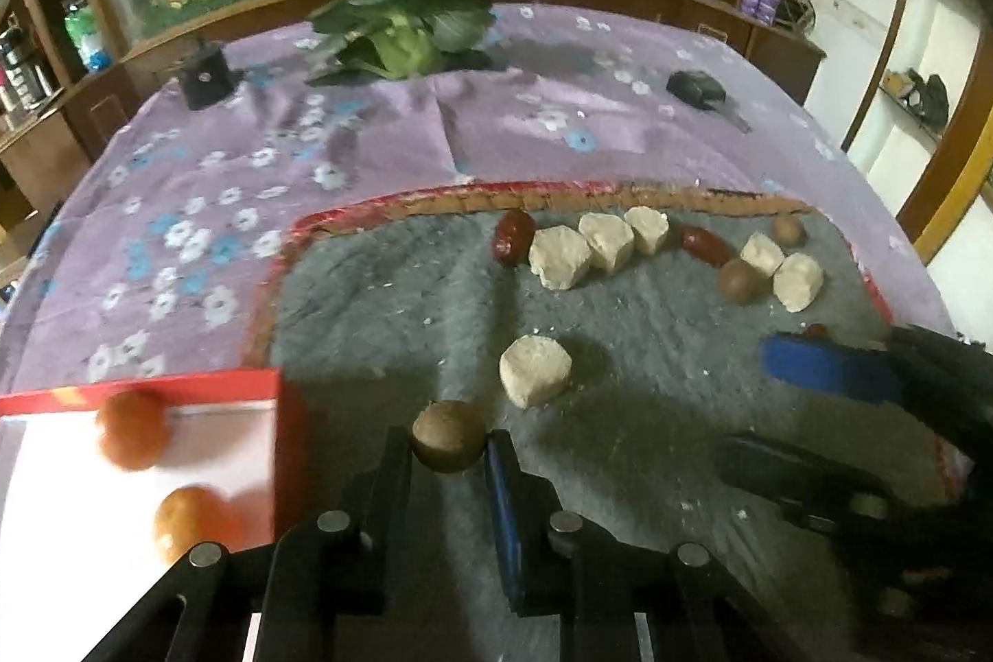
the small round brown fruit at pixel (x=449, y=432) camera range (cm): 11.2
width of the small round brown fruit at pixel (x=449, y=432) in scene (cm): 2.0
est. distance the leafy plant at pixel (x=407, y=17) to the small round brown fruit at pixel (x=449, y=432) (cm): 33.7
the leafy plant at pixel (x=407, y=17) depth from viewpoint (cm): 27.4
